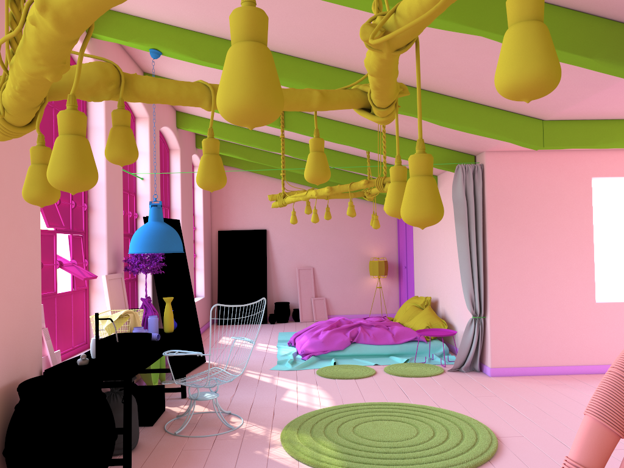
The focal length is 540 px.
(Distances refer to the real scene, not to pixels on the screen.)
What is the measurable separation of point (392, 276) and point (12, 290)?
10120mm

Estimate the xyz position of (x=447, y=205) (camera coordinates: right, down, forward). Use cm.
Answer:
(221, -56, 881)

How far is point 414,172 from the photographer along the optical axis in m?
1.27

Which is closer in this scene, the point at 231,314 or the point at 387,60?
the point at 387,60

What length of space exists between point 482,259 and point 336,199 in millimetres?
6328

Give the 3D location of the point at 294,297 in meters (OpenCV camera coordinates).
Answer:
(-0.43, 1.36, 12.95)

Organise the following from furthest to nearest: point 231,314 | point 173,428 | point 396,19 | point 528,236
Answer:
point 231,314, point 528,236, point 173,428, point 396,19

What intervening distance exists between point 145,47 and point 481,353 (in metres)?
5.60

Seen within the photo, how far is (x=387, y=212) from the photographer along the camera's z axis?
5.92ft

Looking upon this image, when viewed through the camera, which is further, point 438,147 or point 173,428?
point 438,147

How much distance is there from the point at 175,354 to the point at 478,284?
4.18 meters

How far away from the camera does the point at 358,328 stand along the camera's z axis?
863 centimetres

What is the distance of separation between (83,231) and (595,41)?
484 centimetres

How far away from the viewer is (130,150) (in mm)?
1676

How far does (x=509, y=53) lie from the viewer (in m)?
0.86

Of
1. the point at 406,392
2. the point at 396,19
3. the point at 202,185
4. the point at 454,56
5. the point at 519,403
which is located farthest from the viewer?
the point at 406,392

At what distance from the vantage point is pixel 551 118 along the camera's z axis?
17.4ft

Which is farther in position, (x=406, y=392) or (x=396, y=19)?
(x=406, y=392)

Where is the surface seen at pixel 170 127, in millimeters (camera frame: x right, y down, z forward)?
(-2305, -1841, 8791)

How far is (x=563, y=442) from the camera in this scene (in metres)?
4.62

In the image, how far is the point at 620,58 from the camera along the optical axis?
3.32m

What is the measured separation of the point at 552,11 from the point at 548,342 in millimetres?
4890

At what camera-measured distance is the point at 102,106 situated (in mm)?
5746
